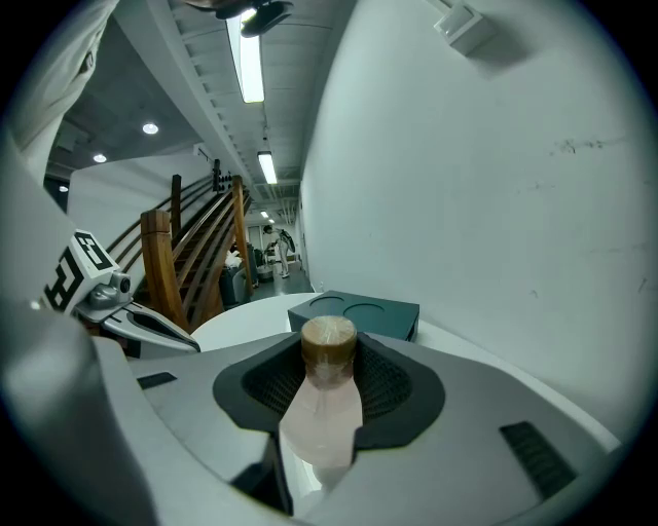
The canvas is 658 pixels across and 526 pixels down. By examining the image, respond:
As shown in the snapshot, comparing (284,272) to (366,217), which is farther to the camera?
(284,272)

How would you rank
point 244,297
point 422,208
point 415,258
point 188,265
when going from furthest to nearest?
point 244,297 → point 188,265 → point 415,258 → point 422,208

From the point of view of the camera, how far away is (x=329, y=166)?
1.084 meters

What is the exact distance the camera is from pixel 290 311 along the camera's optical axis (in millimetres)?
323

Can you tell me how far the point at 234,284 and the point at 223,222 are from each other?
112.7 centimetres

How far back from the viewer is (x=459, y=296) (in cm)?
25.6

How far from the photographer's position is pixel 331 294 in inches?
15.65

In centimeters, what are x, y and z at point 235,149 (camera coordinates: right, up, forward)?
(-168.6, 195.8, 221.1)

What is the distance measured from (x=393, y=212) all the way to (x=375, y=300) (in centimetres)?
27.9

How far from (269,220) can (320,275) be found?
9.787ft

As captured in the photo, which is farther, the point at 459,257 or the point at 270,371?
the point at 459,257

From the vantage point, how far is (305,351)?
87mm

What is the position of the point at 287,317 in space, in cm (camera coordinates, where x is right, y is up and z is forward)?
(-12.5, -17.7, 43.3)

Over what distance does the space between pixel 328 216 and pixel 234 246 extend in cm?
271.0

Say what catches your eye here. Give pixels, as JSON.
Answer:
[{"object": "small bottle", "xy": [321, 412]}]

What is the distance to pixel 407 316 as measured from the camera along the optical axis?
249mm

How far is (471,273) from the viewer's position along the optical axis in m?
0.228

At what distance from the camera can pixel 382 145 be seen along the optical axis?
434 millimetres
